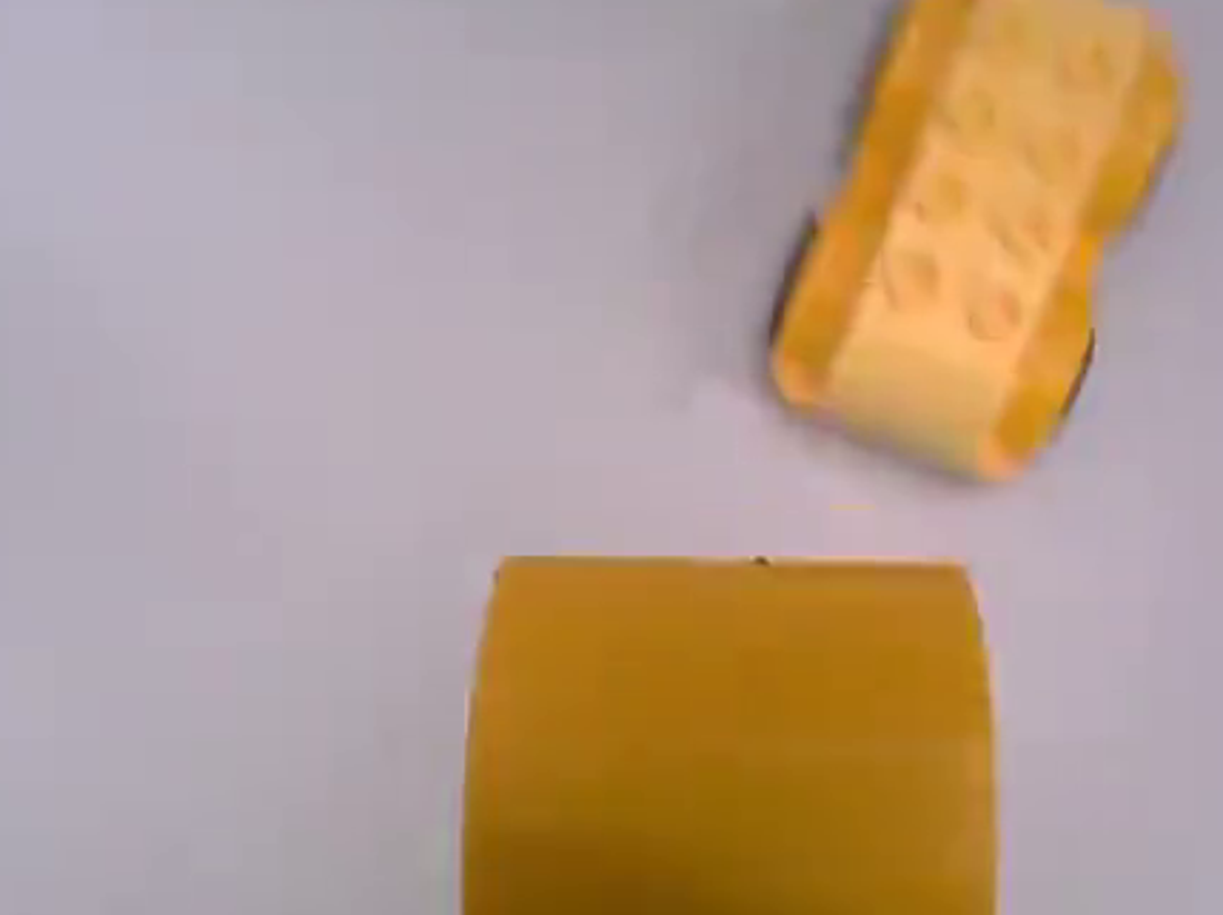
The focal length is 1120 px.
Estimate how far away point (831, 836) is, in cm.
6.8
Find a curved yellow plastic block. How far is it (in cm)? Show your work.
Pixel: (734, 785)
Edges: (466, 900), (993, 900)
Size in pixels = 993 − 466 = 527 px
True size ≈ 3.3 cm
Depth = focal length × true size ÷ size in pixels = 1120 × 3.3 ÷ 527 = 7.0 cm
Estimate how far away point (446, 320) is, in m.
0.240
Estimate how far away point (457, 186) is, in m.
0.241
